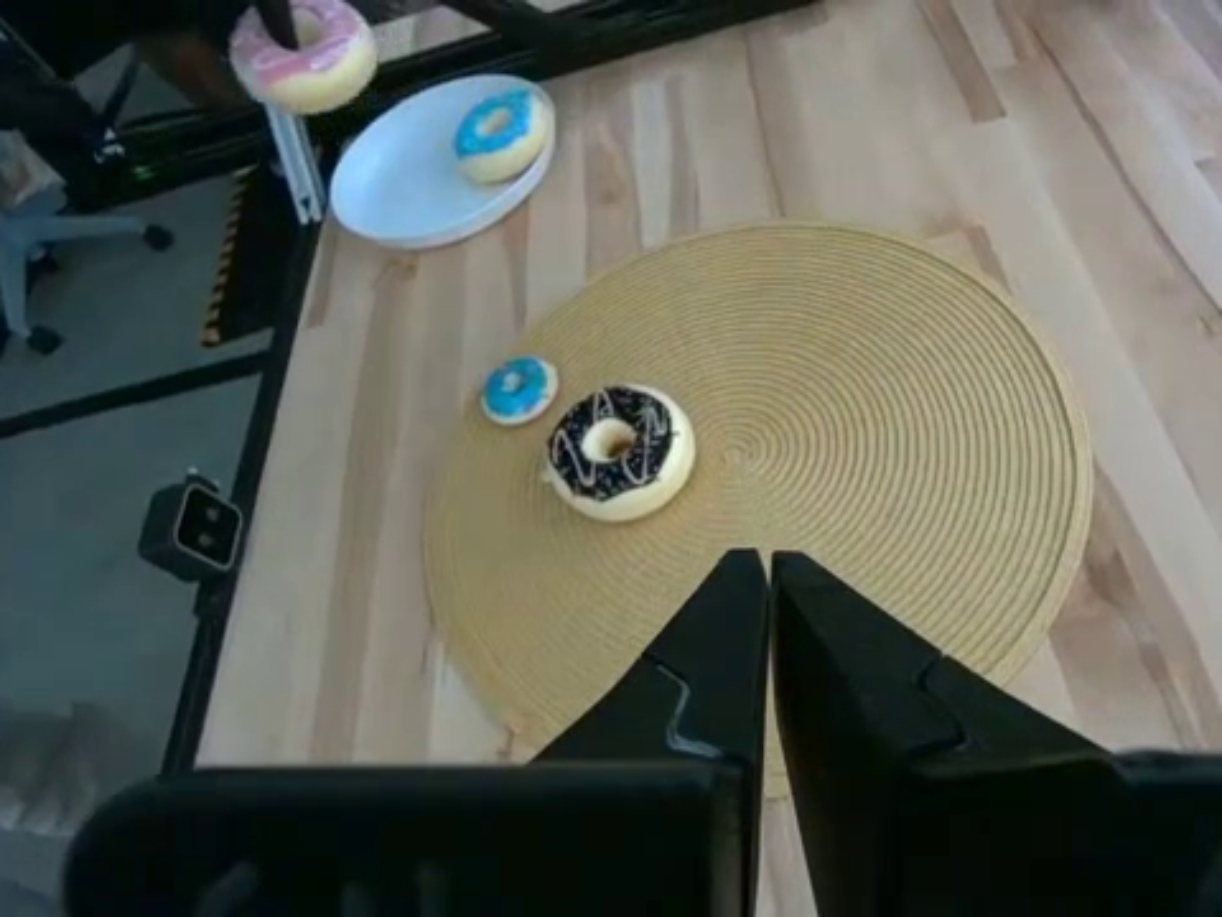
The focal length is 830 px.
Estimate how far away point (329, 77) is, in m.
0.470
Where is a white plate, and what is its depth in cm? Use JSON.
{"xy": [408, 202], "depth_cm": 65.8}
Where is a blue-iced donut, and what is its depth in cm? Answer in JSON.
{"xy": [520, 385], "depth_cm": 51.5}
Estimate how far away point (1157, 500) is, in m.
0.398
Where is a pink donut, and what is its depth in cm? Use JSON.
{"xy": [311, 77], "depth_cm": 46.6}
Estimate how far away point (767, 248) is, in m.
0.548
